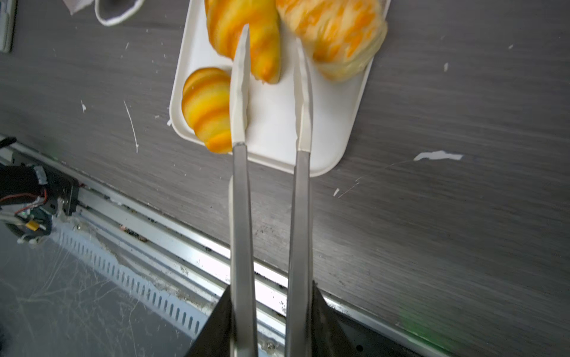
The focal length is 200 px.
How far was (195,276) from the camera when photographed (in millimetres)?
261

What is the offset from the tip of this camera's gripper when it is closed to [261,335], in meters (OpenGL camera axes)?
(-0.010, -0.115, -0.134)

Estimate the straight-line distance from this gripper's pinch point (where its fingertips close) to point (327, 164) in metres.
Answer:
0.14

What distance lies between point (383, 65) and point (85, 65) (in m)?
0.44

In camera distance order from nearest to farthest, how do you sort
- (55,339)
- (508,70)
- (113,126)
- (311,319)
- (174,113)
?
(311,319) < (508,70) < (174,113) < (113,126) < (55,339)

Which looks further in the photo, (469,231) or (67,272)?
(67,272)

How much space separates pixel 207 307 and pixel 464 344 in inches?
10.30

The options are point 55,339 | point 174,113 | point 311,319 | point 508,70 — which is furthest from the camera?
point 55,339

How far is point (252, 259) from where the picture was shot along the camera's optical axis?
0.08 m

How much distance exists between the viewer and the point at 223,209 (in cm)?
24.7

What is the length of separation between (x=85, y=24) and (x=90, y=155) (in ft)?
0.66

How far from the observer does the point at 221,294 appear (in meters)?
0.25

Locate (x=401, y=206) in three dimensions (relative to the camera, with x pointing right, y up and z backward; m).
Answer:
(0.120, -0.022, -0.184)

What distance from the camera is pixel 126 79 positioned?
29.9 cm

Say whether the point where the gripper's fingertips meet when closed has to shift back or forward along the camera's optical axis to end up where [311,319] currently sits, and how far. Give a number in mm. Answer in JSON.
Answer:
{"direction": "back", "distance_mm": 20}

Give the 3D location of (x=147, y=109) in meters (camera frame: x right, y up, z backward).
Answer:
(-0.178, 0.096, -0.286)

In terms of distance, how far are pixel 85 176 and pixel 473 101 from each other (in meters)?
0.51

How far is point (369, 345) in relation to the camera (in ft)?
0.59

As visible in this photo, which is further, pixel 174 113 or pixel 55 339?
pixel 55 339

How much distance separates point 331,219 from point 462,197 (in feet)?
0.36

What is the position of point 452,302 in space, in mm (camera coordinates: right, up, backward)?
(157, -98, -173)

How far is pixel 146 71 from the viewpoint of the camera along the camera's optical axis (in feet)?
0.94

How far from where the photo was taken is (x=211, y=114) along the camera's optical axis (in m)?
0.20

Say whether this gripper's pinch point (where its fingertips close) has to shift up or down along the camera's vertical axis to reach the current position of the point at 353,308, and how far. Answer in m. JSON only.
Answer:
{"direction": "down", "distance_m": 0.069}

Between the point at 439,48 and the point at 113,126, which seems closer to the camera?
the point at 439,48

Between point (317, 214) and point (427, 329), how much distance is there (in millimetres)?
134

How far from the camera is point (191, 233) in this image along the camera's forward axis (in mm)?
264
